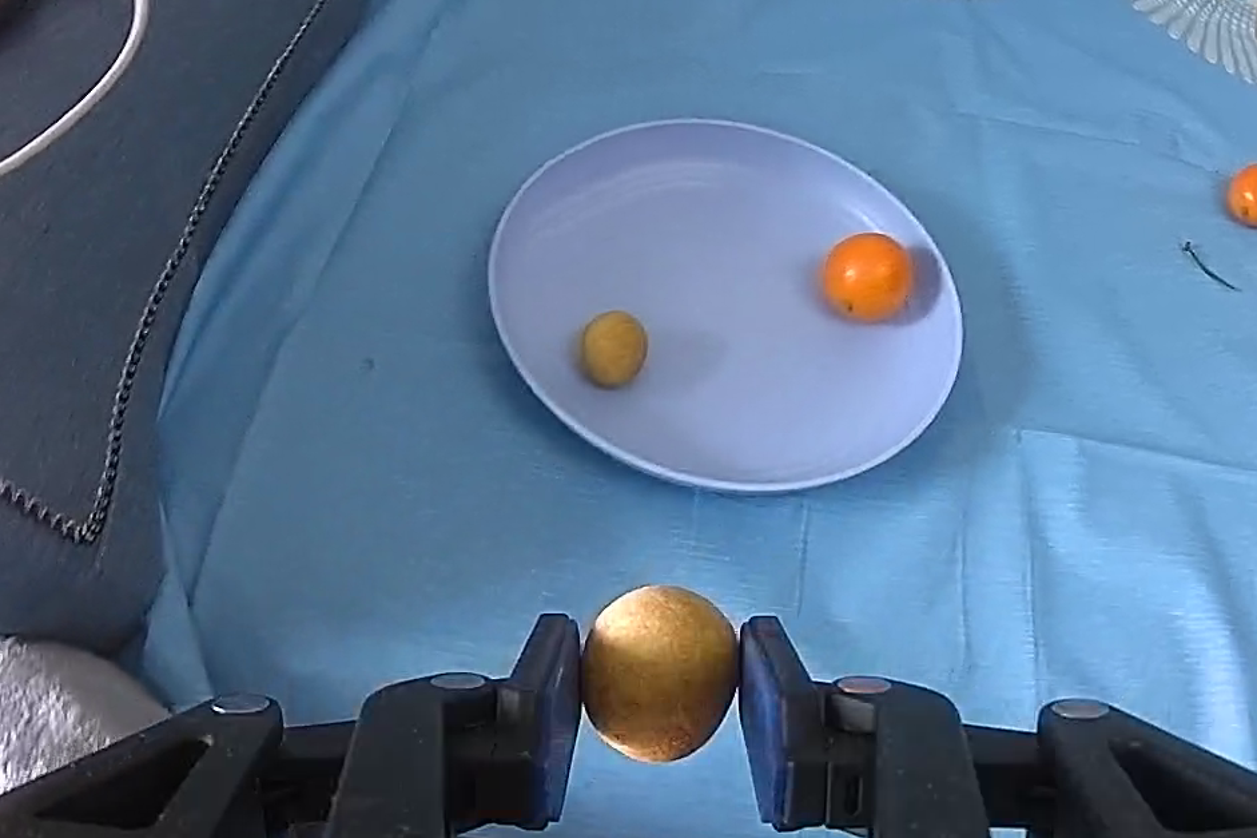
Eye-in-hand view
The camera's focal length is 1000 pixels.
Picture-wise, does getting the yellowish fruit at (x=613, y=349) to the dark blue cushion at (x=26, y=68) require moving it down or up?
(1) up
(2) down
(1)
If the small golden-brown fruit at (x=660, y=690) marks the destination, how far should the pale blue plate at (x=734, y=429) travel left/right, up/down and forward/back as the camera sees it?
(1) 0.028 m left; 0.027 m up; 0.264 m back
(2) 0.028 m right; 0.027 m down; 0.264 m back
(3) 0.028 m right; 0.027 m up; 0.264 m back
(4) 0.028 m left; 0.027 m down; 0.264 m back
(4)
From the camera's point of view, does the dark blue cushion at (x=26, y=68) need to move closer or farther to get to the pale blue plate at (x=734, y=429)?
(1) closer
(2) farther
(2)
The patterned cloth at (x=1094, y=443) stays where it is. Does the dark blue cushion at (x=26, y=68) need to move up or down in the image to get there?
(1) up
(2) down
(2)
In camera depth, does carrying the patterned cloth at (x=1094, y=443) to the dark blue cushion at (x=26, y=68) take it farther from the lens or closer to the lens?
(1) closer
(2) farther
(1)
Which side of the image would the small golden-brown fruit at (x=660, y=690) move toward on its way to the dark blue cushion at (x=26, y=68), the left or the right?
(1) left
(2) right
(1)
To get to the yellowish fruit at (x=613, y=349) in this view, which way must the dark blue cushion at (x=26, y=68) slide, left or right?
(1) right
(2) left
(1)
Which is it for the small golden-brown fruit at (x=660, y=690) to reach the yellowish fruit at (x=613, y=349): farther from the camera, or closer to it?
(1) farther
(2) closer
(1)
